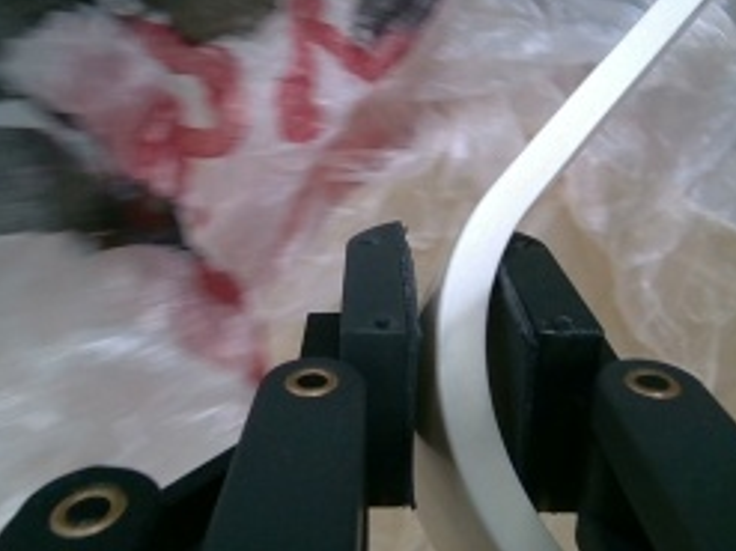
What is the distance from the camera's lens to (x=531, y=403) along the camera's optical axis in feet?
0.256

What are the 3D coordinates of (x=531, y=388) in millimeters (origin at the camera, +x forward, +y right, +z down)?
(77, 20, 13)

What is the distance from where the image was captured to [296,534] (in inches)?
2.06

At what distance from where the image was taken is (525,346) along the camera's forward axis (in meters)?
0.077

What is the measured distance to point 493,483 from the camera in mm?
76

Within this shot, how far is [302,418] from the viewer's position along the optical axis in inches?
2.59

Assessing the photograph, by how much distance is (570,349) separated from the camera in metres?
0.076

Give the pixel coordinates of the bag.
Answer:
[719,186]

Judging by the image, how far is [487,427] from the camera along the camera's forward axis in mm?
79

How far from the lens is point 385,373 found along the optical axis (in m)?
0.077

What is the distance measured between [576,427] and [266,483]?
4.0 cm

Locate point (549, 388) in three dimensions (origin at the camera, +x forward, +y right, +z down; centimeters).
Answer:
(7.7, 2.2, 1.3)
